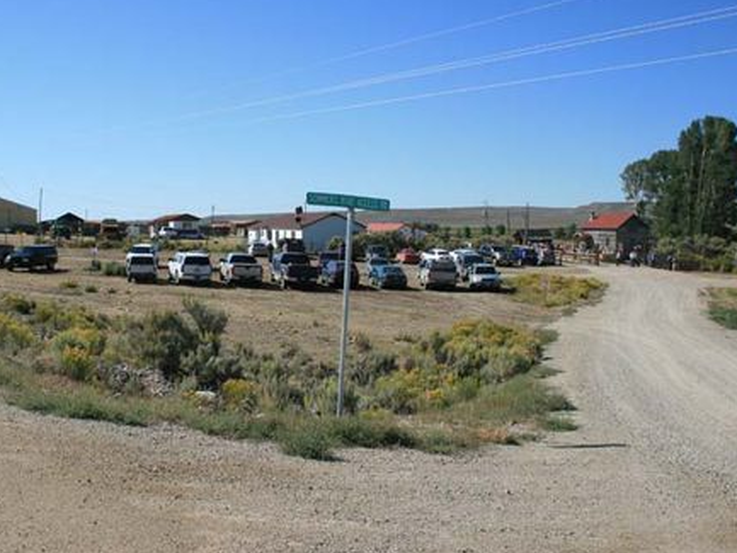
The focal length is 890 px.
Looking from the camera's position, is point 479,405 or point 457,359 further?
point 457,359

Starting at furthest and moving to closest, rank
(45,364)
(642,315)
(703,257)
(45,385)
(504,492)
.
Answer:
(703,257) → (642,315) → (45,364) → (45,385) → (504,492)

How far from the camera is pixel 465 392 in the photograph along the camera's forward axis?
55.6 feet

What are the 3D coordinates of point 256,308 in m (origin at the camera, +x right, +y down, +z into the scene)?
(-4.74, 1.37, 37.10)

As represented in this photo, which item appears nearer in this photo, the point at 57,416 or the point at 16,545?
the point at 16,545

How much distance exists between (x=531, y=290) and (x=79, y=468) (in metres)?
46.0

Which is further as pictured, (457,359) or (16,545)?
(457,359)

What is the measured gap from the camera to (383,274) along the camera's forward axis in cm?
5306

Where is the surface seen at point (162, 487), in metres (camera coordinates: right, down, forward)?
(-1.80, 1.84, 7.66)

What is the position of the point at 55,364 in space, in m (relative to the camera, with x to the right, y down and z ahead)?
(-5.75, 1.63, 15.94)

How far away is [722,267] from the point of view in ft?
250

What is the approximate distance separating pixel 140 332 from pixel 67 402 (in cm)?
988

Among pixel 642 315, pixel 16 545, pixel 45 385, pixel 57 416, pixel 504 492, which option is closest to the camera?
pixel 16 545

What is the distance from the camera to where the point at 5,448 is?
8627 mm

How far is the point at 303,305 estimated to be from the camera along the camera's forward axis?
4002 centimetres

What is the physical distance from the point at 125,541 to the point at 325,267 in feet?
158

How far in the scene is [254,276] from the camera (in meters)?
50.1

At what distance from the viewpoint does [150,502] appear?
719cm

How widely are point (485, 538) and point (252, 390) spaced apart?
29.5 feet

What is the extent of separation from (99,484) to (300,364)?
1435 cm

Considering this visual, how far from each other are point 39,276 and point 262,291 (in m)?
15.1

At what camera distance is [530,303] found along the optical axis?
4601 centimetres

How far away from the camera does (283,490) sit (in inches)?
310
